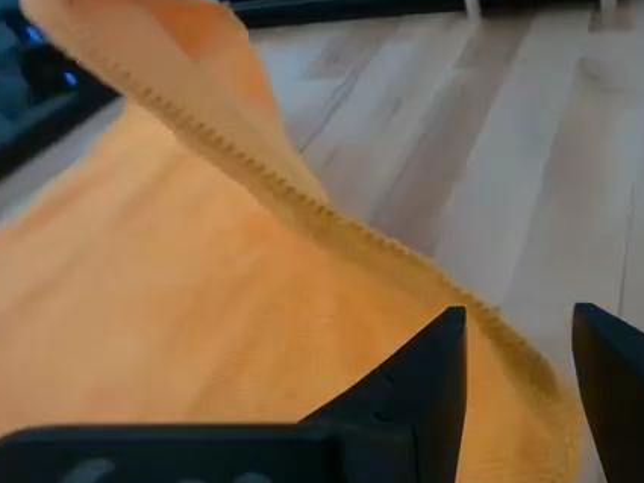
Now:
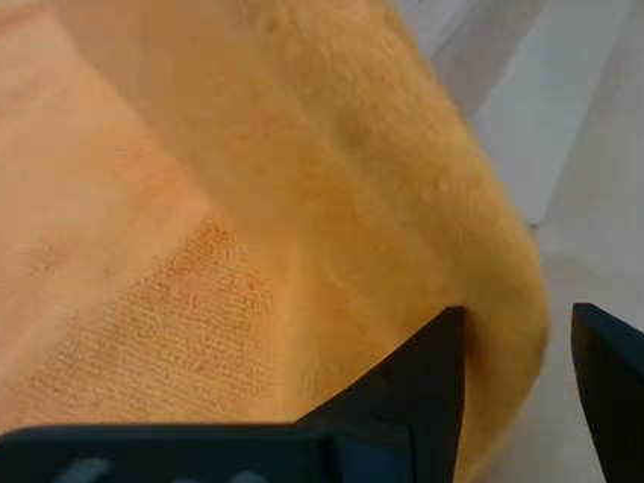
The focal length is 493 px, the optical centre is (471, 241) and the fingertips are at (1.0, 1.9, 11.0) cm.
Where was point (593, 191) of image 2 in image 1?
[548, 262]
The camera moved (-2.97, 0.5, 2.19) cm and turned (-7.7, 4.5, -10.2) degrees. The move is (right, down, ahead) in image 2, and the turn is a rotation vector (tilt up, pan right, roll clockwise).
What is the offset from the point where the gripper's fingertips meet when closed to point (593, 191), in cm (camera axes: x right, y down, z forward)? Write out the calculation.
In image 1: (548, 262)
Lens distortion: small
With the camera's turn undone = (548, 262) rotated by (7.7, -4.5, 10.2) degrees = (510, 206)
Disparity in x = 510 - 593 = -83 px
Pixels from centre = 510 - 471 = 39 px
Depth = (focal length * move right - pixels from centre * move ahead) / disparity = (493 * (-2.97) - 39 * 2.19) / (-83) = (-1464.21 - 85.41) / (-83) = -1549.62 / (-83) = 18.7 cm
Right of the camera = (x - centre x) * depth / focal length = (593 - 471) * 18.7 / 493 = 4.6 cm
Down from the camera = (y - centre y) * depth / focal length = (191 - 241) * 18.7 / 493 = -1.9 cm
Offset = (right, down, depth) - fingertips = (4.6, -1.9, 18.7) - (1.0, 1.9, 11.0) = (3.6, -3.8, 7.7) cm
Between the fingers? no
